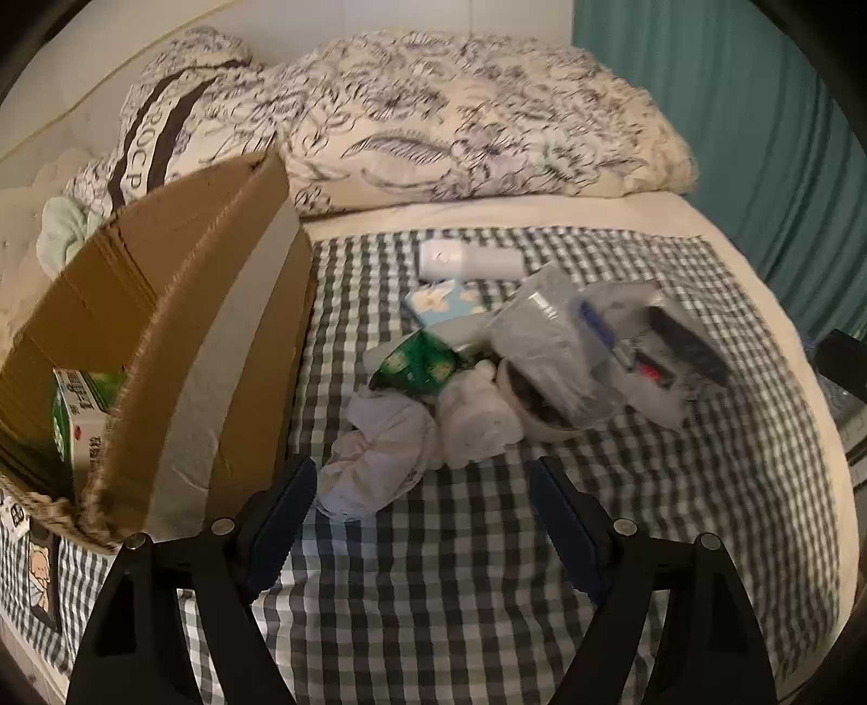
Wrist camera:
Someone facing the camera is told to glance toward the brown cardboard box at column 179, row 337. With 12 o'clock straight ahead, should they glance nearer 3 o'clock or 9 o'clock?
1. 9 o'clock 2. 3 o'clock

2. 3 o'clock

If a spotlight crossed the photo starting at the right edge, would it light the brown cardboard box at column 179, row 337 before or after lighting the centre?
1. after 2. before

1. after

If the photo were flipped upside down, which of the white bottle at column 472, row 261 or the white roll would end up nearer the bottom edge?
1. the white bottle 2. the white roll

1. the white bottle

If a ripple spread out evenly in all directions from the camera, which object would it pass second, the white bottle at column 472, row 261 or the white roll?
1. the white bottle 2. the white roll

1. the white bottle

